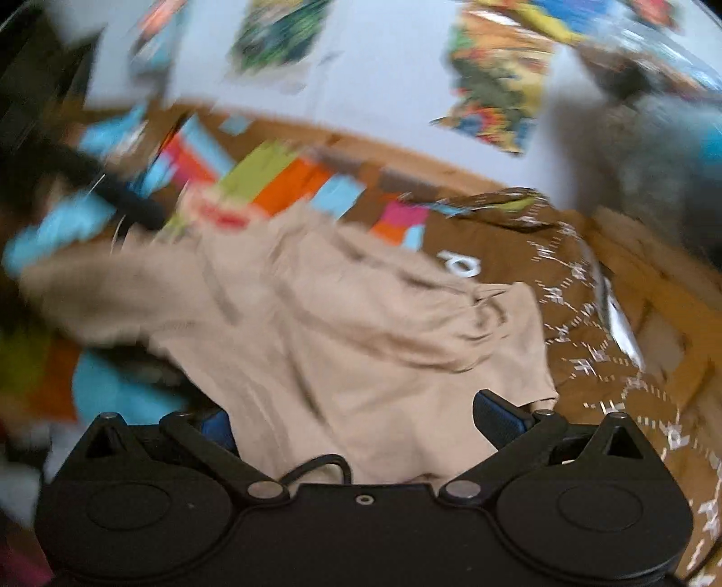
Need the closer of point [635, 356] and the wall at pixel [391, 75] to the camera. -> Point [635, 356] is closer to the camera.
Find the distance between point [368, 95] and the camera. Give it in centimeters. -> Approximately 72.2 centimeters.
How far from the camera would you say point [375, 218] is in centimeters? -> Its depth is about 64.9 centimeters.
Work out how much farther point [546, 158] lies from the camera than point [244, 242] does. Give it in centimeters. -> Around 22.4 centimeters deeper.
What is the distance between the camera and point [512, 374] in centimeters? -> Its depth is about 31.9 centimeters.
Work out how far point [512, 71] is from the camera's viewpoint. Give it in centimeters. -> Somewhere near 62.1 centimeters.
I'm wondering how far point [375, 218] is from point [512, 374]. Give it in centimeters. -> Around 43.3 centimeters.
How far does the wall at pixel [391, 75] sit from point [512, 71] in centimeters? -> The distance is about 30.7 centimeters.
